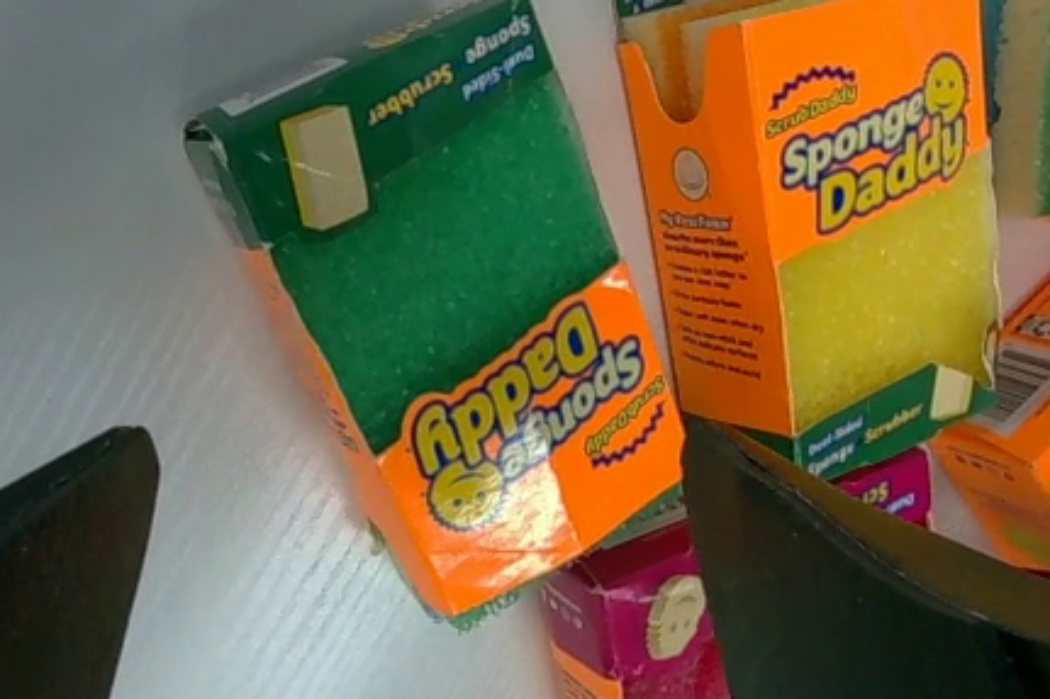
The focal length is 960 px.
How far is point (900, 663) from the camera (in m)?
0.081
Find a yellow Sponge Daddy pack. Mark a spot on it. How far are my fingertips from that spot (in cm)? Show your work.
Where the fingertips would meet: pixel (415, 450), depth: about 14.9 cm
Yellow Sponge Daddy pack: pixel (812, 105), depth: about 21.4 cm
Ahead = object depth - fingertip depth = 21.4 - 14.9 = 6.5 cm
Right of the fingertips: about 9.0 cm
Down from the fingertips: about -6.9 cm
Straight-line distance = sqrt(ahead^2 + right^2 + down^2) = sqrt(6.5^2 + 9.0^2 + (-6.9)^2) = 13.1 cm
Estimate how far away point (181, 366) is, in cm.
22.7
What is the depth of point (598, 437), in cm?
21.0
